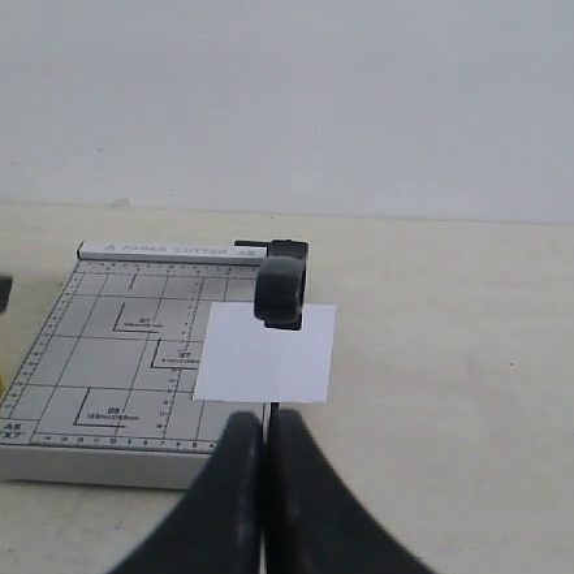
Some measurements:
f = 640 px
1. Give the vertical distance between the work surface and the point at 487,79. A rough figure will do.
6 inches
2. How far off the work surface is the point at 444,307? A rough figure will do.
0 inches
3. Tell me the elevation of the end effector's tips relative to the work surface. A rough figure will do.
10 inches
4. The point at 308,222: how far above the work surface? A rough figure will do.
0 inches
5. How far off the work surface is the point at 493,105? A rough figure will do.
5 inches
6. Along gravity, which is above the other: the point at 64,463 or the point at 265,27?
The point at 265,27
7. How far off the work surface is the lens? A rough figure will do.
14 inches
